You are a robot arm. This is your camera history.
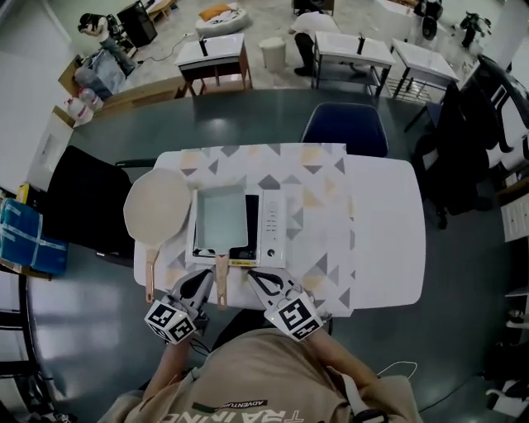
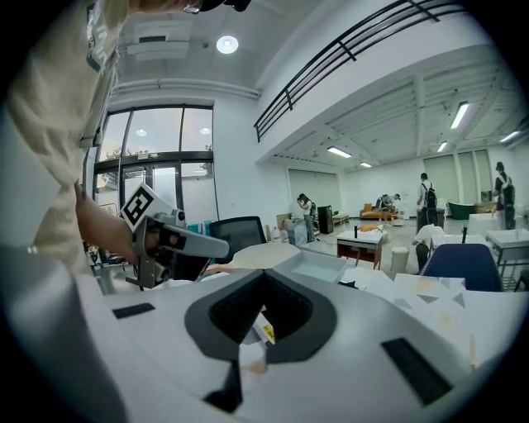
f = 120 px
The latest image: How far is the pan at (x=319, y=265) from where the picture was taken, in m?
0.32 m

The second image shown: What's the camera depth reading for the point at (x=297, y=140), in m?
2.49 m

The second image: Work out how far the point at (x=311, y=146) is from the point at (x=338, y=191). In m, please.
3.03 m

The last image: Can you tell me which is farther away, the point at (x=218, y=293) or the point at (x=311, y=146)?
the point at (x=311, y=146)

